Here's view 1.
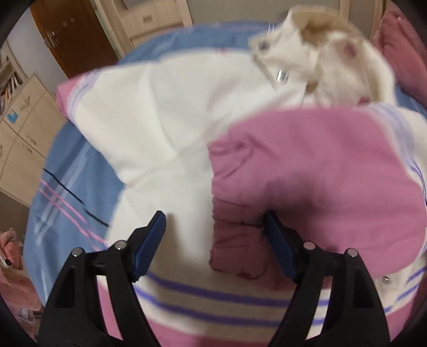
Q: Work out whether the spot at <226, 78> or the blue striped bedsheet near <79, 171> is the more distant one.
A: blue striped bedsheet near <79, 171>
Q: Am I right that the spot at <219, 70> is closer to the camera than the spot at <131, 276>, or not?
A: no
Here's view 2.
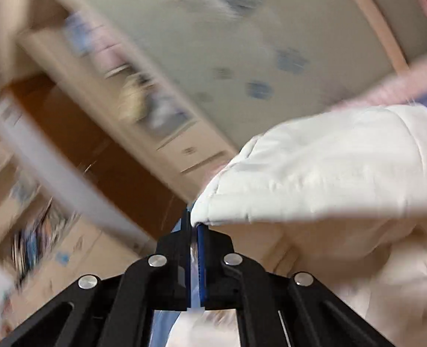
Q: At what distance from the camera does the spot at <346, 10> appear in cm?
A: 44.6
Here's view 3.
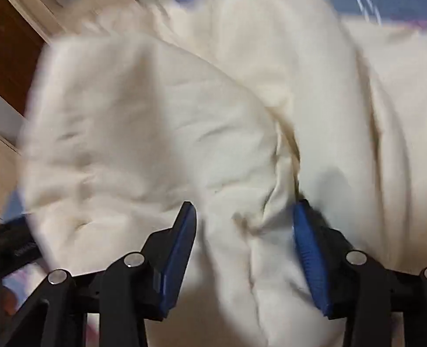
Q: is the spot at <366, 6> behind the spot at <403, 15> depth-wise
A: yes
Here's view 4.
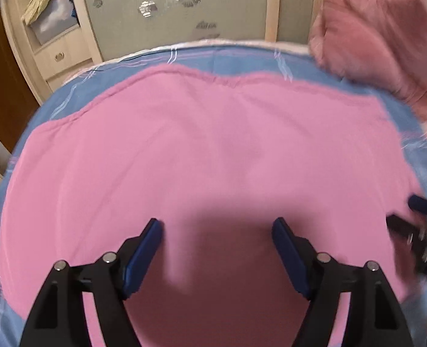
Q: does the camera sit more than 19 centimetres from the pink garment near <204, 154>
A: no
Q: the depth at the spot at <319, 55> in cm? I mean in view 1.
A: 12.6
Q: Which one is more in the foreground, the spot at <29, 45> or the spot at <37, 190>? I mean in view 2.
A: spot at <29, 45>
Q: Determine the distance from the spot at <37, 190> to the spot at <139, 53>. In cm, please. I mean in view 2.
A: 152.0
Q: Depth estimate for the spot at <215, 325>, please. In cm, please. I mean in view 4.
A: 8.4
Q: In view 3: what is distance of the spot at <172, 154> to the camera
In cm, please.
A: 16.4
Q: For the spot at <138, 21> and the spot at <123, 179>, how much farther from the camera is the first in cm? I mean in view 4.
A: 38.7
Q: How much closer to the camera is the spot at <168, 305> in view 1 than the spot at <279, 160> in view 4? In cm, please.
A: 4.5
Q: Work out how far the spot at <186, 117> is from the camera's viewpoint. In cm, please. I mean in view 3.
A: 16.0
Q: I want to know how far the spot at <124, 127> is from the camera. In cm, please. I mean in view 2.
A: 124.4
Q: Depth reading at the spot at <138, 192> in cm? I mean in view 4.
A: 12.6
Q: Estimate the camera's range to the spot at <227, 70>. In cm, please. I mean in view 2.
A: 74.7
